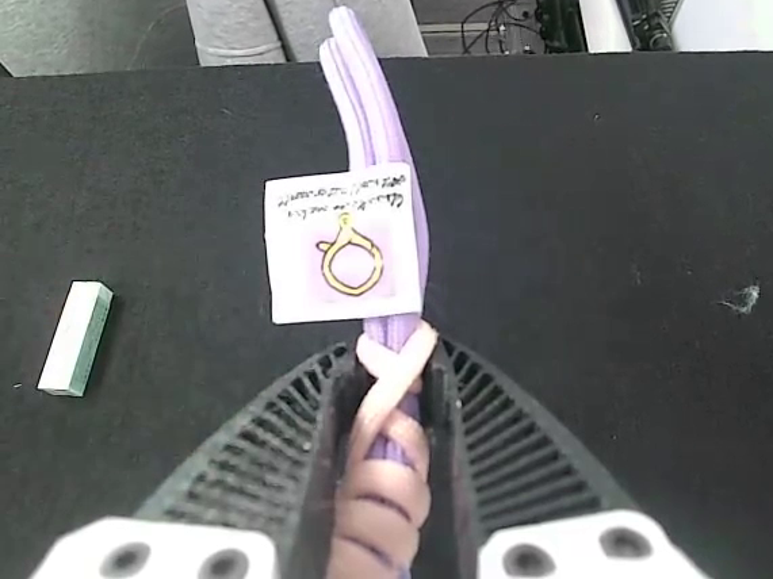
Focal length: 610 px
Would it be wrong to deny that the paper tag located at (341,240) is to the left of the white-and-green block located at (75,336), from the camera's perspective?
No
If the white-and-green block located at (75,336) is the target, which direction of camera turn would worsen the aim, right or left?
Right
